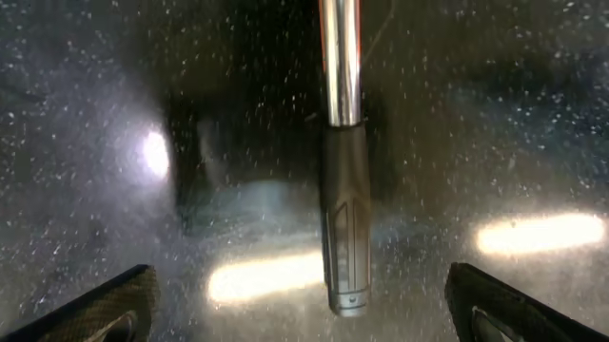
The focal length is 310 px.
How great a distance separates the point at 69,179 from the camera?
107 mm

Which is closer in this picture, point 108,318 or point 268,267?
point 108,318

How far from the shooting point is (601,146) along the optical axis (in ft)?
0.39

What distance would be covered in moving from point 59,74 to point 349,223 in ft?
0.35

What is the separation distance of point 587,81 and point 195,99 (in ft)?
0.44

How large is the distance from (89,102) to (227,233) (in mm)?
64

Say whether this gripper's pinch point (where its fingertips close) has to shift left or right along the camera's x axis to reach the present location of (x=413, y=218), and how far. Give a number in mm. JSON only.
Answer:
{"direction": "right", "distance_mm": 44}

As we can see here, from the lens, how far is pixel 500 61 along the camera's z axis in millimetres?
103

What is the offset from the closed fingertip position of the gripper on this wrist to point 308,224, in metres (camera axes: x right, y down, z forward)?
(0.002, -0.011, 0.022)

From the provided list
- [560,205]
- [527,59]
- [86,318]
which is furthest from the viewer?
[560,205]

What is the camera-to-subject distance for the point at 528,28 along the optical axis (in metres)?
0.10

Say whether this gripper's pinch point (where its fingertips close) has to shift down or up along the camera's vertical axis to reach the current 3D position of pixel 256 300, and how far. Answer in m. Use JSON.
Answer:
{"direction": "down", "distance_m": 0.024}

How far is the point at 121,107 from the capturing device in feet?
0.33

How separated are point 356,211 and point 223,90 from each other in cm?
6.2

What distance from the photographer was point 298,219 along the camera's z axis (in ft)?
0.39

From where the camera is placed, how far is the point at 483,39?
10.0cm

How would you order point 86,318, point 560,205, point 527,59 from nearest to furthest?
1. point 86,318
2. point 527,59
3. point 560,205

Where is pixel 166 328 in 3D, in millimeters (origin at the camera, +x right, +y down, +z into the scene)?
(-60, 68, 137)

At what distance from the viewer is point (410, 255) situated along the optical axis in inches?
5.16

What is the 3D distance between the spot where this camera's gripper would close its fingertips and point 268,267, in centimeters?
3.3

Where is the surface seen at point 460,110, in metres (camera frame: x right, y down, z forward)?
(0.055, -0.022, 0.108)

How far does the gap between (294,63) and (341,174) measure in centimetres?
4.0

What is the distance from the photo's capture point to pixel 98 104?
3.87 inches

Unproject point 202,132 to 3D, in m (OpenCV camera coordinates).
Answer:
(-0.034, -0.014, 0.105)

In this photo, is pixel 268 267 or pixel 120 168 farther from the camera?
pixel 268 267

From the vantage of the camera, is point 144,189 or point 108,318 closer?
point 108,318

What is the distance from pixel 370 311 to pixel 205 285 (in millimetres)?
75
